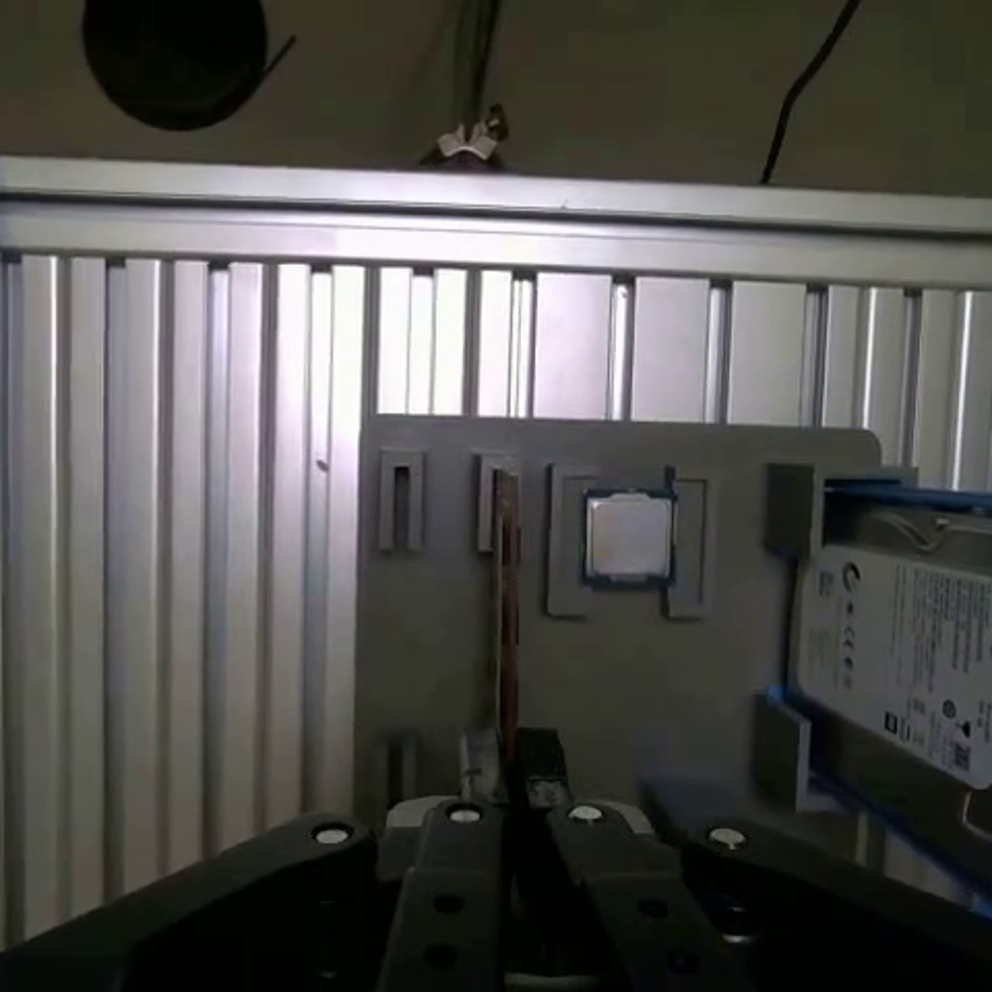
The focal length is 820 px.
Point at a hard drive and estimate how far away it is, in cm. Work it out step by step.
Pixel: (943, 645)
Edges: (943, 494), (943, 856)
Apparent span = 856 - 494 = 362 px
Actual span ≈ 10.4 cm
Depth = focal length · actual span / apparent span = 820 · 10.4 / 362 = 23.6 cm
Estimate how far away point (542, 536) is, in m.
0.315
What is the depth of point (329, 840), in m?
0.107
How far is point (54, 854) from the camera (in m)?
0.325
